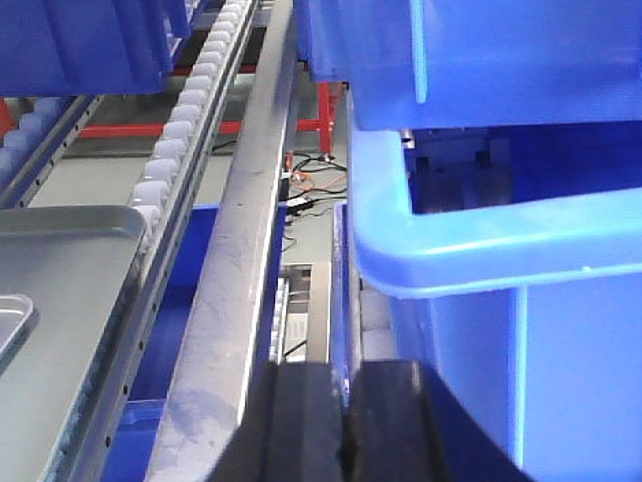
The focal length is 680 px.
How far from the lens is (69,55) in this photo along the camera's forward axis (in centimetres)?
66.7

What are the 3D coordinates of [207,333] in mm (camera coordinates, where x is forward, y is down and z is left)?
(346, 46, 57)

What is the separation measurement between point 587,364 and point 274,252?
26.0 cm

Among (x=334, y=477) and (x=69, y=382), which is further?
(x=69, y=382)

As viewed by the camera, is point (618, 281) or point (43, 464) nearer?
point (618, 281)

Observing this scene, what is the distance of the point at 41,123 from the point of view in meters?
0.71

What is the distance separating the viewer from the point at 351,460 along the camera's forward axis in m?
0.09

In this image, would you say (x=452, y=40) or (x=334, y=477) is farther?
(x=452, y=40)

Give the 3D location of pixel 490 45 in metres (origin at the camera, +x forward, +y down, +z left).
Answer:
(0.231, -0.067, -0.058)

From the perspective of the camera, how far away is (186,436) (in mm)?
299

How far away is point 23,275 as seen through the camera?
0.44 metres

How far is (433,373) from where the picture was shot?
10.8cm

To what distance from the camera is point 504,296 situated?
0.20 m

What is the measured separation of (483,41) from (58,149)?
0.59 metres

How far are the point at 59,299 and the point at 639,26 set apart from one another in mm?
343

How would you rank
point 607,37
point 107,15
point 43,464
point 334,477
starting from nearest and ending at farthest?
point 334,477 < point 607,37 < point 43,464 < point 107,15

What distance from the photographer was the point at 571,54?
23.1 centimetres

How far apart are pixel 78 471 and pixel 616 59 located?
0.972 feet

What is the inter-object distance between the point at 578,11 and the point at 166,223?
1.160 feet

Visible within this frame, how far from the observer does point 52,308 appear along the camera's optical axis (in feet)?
1.34

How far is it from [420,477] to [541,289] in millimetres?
127

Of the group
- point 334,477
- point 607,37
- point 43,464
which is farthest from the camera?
point 43,464

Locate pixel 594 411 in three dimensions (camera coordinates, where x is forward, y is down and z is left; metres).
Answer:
(0.234, 0.058, -0.094)
